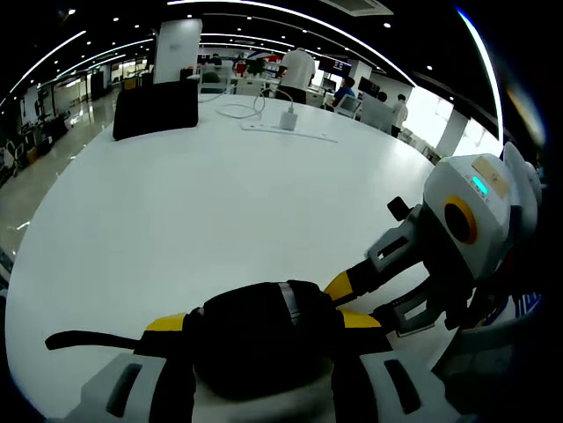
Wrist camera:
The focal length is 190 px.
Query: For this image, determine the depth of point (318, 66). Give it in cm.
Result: Somewhere near 260.6 cm.
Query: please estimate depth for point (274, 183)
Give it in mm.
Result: Close to 282 mm.
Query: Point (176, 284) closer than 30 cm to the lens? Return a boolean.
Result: true
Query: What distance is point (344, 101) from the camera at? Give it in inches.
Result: That's 80.5 in.
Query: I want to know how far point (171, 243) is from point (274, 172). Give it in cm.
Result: ~20.1 cm
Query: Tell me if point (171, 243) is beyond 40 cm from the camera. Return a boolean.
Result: false
